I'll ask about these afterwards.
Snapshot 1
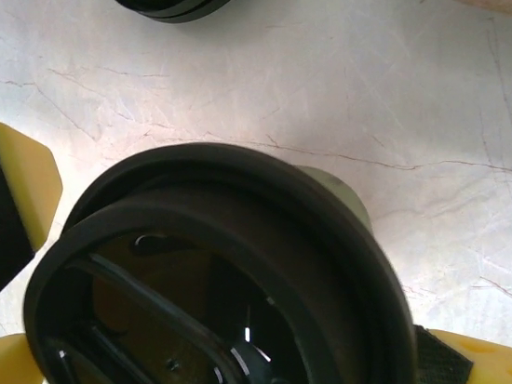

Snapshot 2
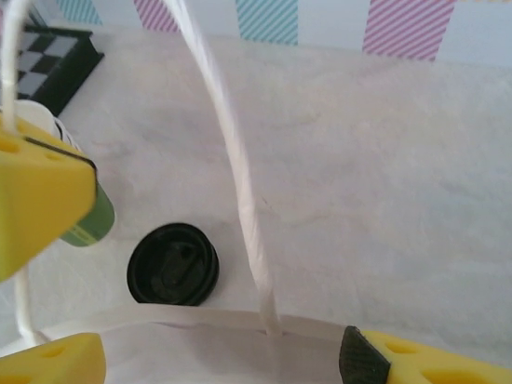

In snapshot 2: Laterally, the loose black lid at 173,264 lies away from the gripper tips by 0.047 m to the left.
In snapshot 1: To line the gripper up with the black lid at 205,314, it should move 0.004 m to the left and 0.021 m up.
